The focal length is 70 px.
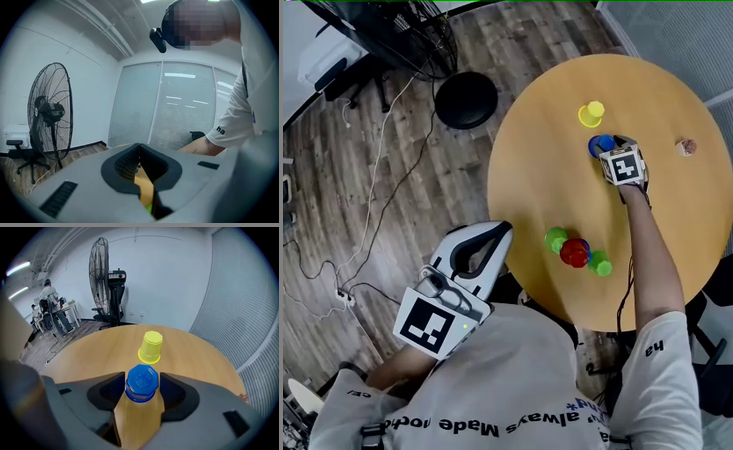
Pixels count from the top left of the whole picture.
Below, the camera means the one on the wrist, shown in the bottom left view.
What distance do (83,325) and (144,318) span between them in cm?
202.4

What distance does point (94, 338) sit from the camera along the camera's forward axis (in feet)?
0.82

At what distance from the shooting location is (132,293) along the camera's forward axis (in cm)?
126.3

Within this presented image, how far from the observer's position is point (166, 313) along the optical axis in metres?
1.36

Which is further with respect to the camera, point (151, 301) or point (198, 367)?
point (151, 301)

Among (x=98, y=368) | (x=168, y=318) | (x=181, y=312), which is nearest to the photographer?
(x=98, y=368)

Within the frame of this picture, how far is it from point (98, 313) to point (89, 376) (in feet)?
4.22

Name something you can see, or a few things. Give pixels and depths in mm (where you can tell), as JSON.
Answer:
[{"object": "blue cup", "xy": [141, 379], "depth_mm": 84}, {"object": "standing fan", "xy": [101, 274]}, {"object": "yellow cup", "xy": [151, 348], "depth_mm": 157}]

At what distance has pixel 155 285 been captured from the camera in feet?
3.44

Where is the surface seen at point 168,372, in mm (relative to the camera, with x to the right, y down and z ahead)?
(79, 92, 167)

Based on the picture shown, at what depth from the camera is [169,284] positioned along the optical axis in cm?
94.2

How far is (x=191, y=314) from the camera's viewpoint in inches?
43.02

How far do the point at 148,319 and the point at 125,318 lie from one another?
62.0 centimetres

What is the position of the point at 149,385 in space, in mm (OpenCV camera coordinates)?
(12, 61, 78)

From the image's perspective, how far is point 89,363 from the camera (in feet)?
0.55

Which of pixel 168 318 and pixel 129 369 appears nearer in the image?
pixel 129 369

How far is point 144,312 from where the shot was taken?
150.5 cm

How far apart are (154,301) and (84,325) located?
7.288ft
